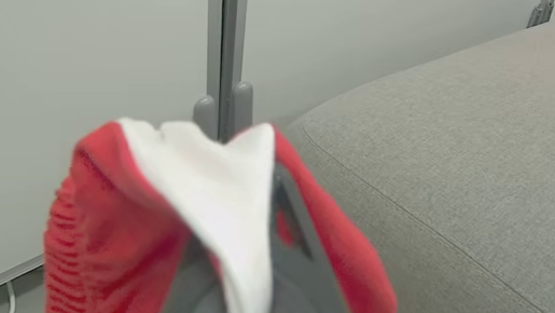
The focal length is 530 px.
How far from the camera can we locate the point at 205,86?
0.814 m

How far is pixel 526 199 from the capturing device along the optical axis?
48.2 centimetres

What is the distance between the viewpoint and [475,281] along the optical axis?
44.4cm

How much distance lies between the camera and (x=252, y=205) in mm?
82

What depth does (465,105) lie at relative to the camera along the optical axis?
61.3cm

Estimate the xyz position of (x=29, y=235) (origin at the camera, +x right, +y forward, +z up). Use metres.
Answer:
(-0.342, 0.719, -0.109)

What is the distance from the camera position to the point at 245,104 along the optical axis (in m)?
0.895

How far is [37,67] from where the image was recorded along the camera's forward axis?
611 millimetres

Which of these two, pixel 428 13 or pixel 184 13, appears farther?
pixel 428 13

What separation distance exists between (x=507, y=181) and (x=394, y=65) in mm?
691

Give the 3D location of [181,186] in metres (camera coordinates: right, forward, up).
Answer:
(-0.015, 0.084, -0.005)

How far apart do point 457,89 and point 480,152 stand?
137 mm

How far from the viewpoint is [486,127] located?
57.1 centimetres

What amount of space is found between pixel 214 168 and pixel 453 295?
16.43 inches

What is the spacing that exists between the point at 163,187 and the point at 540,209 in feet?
1.519

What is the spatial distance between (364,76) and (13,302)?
76.6 centimetres

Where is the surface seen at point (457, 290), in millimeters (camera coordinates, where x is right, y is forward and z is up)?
(153, 452, -114)

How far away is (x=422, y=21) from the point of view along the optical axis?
3.712ft

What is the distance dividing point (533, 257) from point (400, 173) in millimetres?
142
